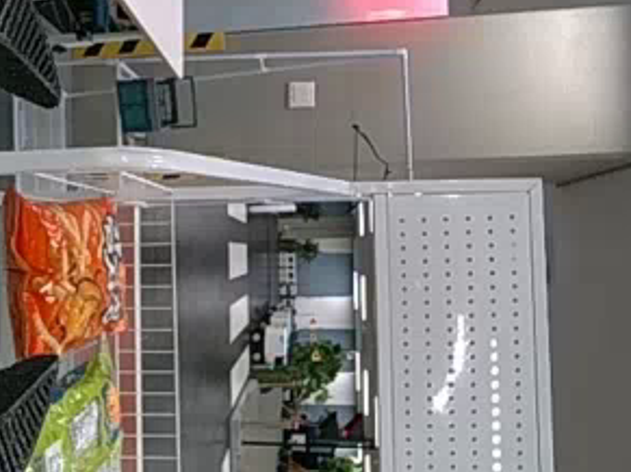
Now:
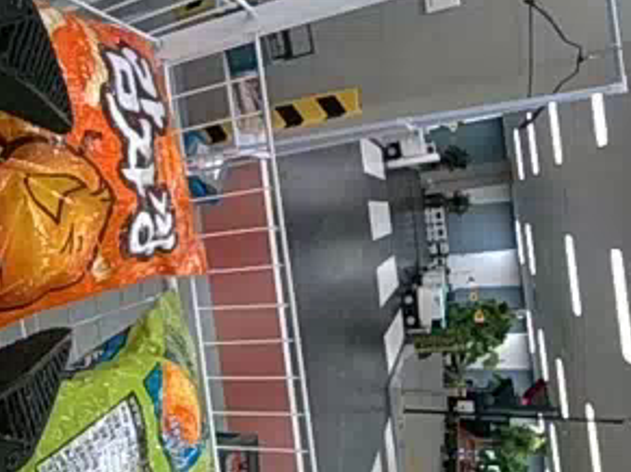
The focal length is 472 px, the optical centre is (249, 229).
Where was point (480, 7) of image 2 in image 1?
[325, 115]
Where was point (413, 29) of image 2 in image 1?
[277, 118]
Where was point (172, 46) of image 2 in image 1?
[121, 193]
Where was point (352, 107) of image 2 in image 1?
hidden
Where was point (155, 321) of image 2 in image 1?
[100, 359]
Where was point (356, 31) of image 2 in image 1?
[232, 110]
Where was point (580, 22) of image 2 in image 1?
[393, 139]
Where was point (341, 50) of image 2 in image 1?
[218, 123]
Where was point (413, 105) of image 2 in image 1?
hidden
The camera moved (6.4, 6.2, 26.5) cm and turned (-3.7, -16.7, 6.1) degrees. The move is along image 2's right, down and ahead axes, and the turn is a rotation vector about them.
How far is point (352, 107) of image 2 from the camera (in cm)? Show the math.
Match in image 1: hidden, so can't triangulate
Estimated depth ≈ 194.1 cm
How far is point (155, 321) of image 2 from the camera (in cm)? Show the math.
Match in image 1: (100, 359)
Lens distortion: small
With the camera's turn undone = (100, 359) rotated by (3.7, 16.7, -6.1) degrees = (255, 329)
Disparity in x = 255 − 155 = 100 px
Pixels from centre = 255 − 249 = 6 px
Depth = (focal length × move right − pixels from centre × move ahead) / disparity = (472 × 6.4 − 6 × 26.5) / 100 = (3020.8 − 159) / 100 = 2861.8 / 100 = 28.6 cm
